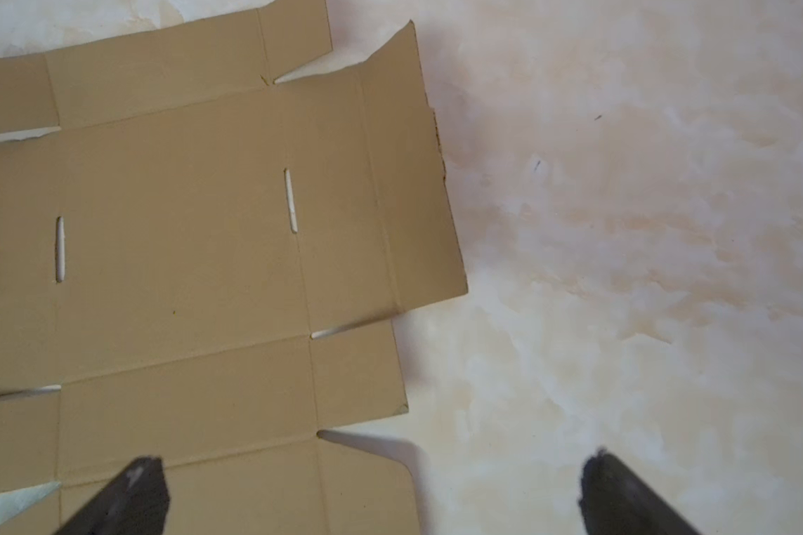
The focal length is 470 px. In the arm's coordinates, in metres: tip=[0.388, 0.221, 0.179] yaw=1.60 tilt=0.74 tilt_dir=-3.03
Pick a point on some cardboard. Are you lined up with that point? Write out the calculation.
Cardboard: at (174, 164)
Where the gripper would land if lowered vertically: (393, 407)
Error right in the image ≈ -0.140 m
Error up in the image ≈ 0.133 m
Image right, in the arm's axes = (cos(yaw), sin(yaw)) = (cos(1.60), sin(1.60)) = (-0.029, 1.000)
Image up, in the arm's axes = (-sin(yaw), cos(yaw)) = (-1.000, -0.029)
Move = error right · image right + error up · image up = -0.140 · (-0.029, 1.000) + 0.133 · (-1.000, -0.029) = (-0.129, -0.144) m
Target = tip + move = (0.388, 0.221) + (-0.129, -0.144) = (0.259, 0.077) m
Distance to move = √((-0.129)² + (-0.144)²) = 0.193 m
Lined up (within 0.02 m)? 0.193 ≥ 0.02, so no
